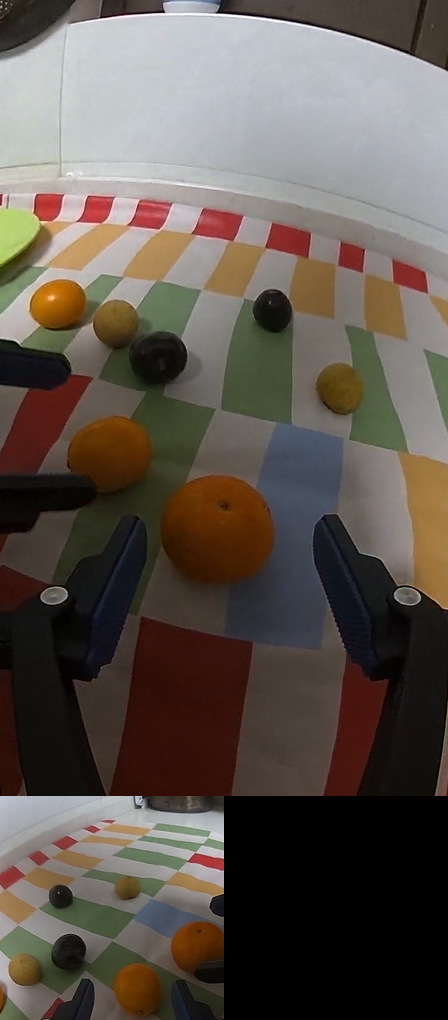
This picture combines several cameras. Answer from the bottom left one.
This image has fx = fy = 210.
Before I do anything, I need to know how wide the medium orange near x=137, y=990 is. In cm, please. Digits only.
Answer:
3.0
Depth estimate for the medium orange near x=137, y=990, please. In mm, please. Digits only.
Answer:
126
